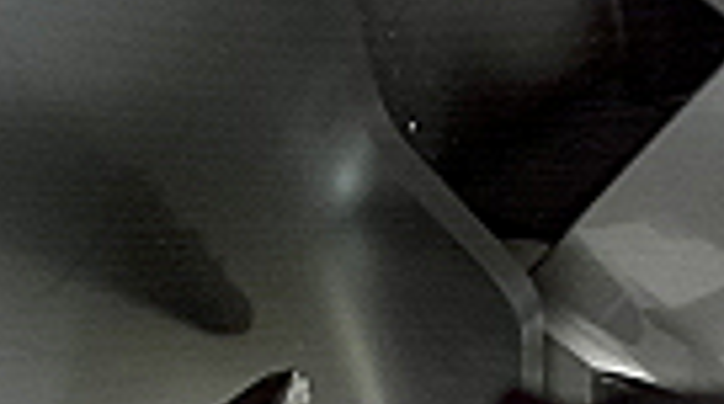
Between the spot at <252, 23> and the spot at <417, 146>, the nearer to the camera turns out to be the spot at <252, 23>.
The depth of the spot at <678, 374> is 5.2in.
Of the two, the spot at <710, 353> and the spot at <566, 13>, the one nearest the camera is the spot at <710, 353>.
